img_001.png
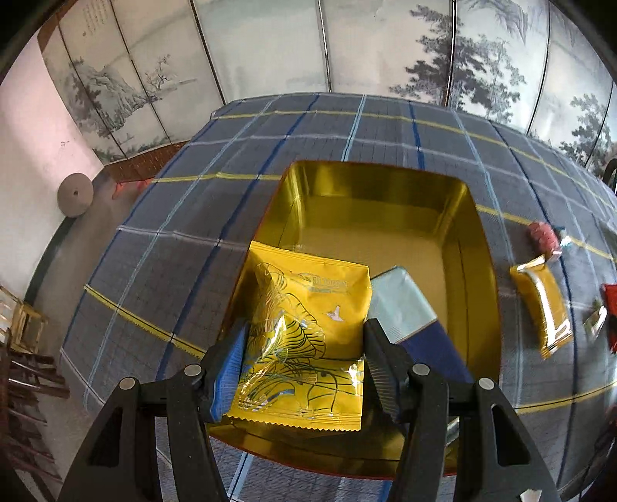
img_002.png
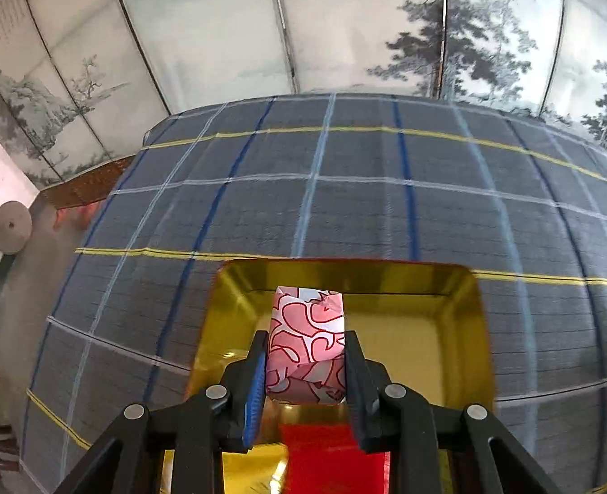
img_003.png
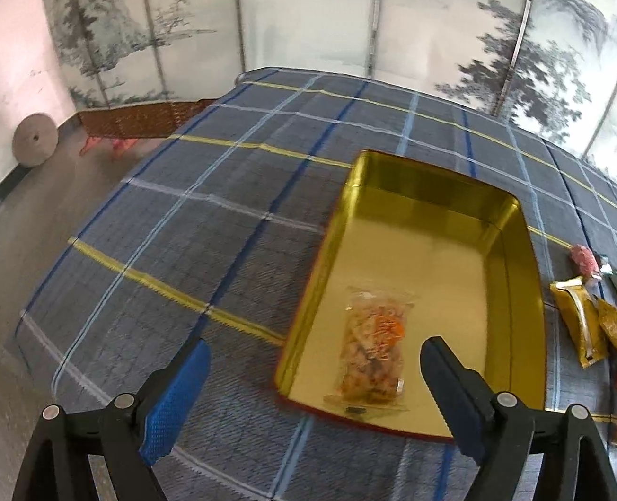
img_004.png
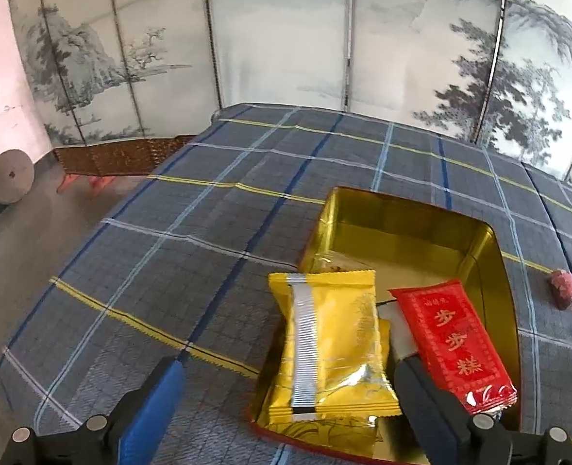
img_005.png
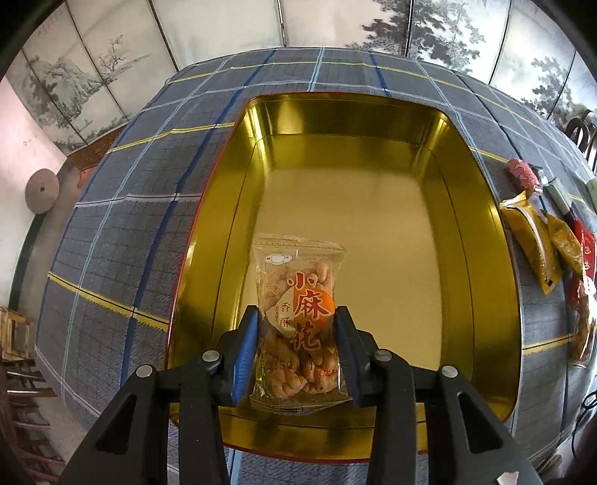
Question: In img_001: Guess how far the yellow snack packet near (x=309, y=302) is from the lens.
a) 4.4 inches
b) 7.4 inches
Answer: a)

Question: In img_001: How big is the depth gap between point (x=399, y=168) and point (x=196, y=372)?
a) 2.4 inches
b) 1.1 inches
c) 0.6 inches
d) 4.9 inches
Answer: d)

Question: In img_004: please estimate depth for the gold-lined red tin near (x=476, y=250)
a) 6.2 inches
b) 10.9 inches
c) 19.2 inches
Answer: b)

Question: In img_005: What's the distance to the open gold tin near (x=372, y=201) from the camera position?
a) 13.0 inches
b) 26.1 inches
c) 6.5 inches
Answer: c)

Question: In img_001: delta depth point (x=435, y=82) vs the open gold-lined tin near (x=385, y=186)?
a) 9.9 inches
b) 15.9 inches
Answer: b)

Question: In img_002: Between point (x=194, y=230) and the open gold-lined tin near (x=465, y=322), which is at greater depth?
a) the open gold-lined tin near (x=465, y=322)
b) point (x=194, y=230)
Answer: b)

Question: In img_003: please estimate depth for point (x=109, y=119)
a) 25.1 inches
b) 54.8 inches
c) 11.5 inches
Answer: b)

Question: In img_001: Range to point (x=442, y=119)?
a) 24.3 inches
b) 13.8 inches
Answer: b)

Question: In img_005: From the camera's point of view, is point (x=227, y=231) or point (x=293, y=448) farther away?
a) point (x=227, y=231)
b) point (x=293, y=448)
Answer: a)

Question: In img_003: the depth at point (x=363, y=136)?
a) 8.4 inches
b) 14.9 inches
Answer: b)

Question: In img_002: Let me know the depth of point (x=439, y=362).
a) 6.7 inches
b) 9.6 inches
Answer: a)

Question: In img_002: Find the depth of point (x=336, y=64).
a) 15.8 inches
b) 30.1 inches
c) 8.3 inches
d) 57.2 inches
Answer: b)

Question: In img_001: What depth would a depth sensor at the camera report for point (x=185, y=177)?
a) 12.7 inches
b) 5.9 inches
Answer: a)

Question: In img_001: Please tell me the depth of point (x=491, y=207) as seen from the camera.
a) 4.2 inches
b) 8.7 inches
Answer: b)

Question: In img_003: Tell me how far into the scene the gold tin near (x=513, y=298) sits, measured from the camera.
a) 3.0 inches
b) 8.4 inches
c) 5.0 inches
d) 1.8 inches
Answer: b)

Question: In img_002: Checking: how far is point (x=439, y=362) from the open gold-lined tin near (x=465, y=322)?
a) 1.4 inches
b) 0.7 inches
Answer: a)

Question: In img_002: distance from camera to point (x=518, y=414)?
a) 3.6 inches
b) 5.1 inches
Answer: b)

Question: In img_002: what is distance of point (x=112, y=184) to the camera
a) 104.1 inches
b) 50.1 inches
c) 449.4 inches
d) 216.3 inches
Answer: b)

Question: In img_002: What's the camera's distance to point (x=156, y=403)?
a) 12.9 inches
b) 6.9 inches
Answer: b)

